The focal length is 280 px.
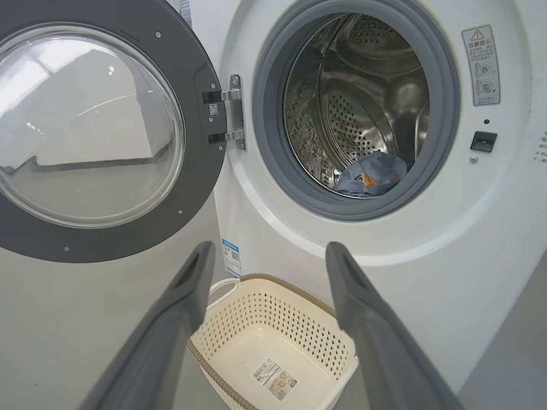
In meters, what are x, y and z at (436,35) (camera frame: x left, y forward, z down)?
(-0.172, 0.296, -0.180)

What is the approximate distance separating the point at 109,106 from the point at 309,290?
47.1 centimetres

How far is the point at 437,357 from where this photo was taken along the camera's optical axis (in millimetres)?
437

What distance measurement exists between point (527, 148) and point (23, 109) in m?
0.56

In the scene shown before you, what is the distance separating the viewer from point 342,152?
27.51 inches

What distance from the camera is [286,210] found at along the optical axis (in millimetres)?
546

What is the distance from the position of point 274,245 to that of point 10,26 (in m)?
0.52

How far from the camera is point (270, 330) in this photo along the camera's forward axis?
1.996ft

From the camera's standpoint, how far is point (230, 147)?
1.828ft

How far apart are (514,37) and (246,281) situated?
20.79 inches

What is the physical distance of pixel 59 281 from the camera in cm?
75.7

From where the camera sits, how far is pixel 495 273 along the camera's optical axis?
33.7 cm

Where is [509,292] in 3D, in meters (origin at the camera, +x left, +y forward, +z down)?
(-0.277, 0.334, 0.103)

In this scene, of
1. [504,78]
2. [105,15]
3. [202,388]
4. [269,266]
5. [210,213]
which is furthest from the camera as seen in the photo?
[210,213]

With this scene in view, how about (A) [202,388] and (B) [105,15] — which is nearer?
(B) [105,15]

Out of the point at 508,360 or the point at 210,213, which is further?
the point at 210,213

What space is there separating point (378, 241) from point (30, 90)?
51.6 centimetres

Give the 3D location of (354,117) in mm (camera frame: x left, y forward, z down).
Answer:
(-195, 691, -214)

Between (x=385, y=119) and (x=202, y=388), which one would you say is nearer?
(x=202, y=388)

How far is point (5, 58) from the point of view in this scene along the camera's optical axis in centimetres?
30.0

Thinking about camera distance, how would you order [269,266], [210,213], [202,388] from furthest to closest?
[210,213], [269,266], [202,388]

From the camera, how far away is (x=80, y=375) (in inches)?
20.50

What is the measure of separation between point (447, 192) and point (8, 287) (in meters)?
1.07
